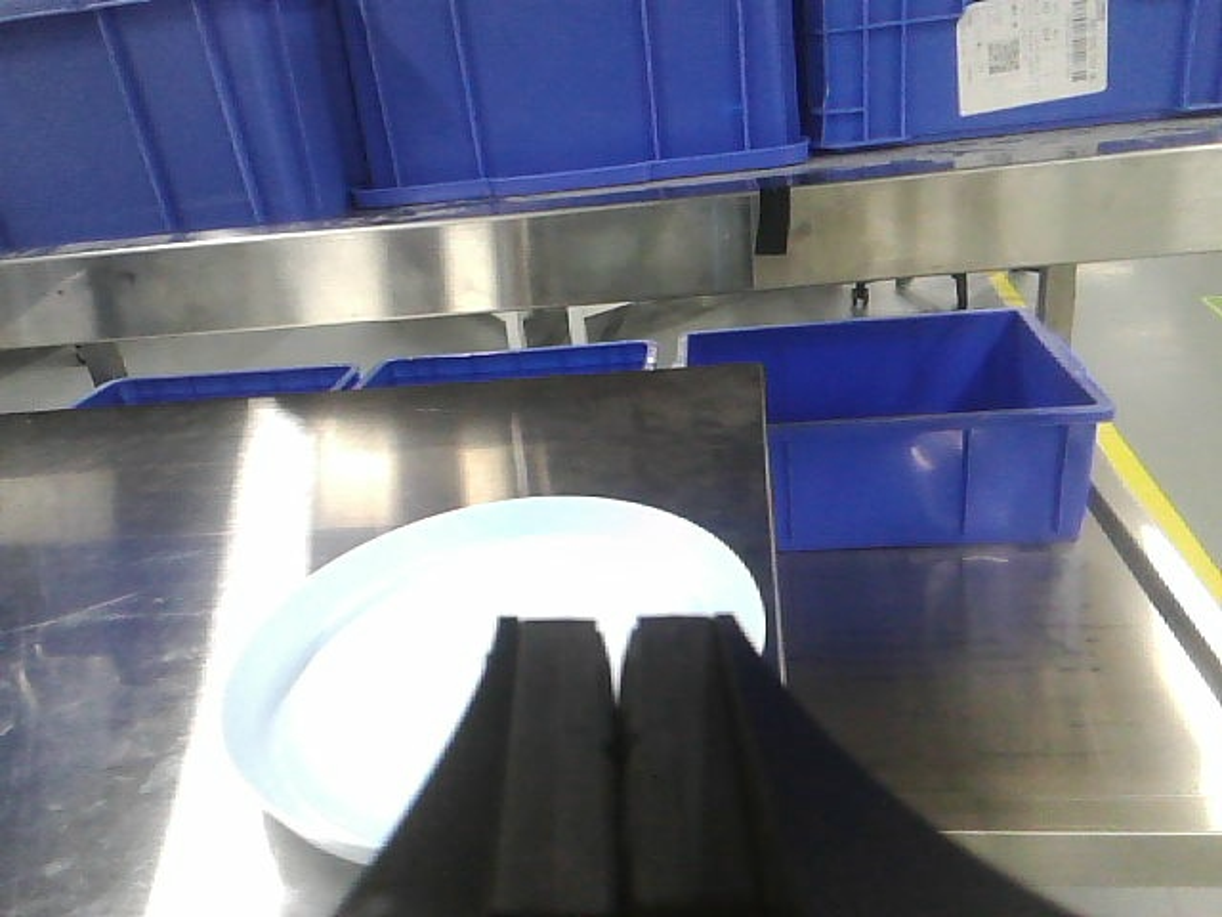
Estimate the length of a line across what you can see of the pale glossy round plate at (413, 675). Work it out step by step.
Actual span ≈ 18.0 cm
Edge pixels: (241, 769), (694, 524)
Span in the image = √((694 − 241)² + (769 − 524)²) = 515 px
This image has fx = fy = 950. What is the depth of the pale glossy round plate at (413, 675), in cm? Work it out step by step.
Distance from the camera = focal length × actual span / span in the image = 950 × 18.0 / 515 = 33.2 cm
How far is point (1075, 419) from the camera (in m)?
1.03
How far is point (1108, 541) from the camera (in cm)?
108.0
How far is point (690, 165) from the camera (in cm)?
71.5
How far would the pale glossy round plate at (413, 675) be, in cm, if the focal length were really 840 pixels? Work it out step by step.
Distance from the camera = focal length × actual span / span in the image = 840 × 18.0 / 515 = 29.4 cm
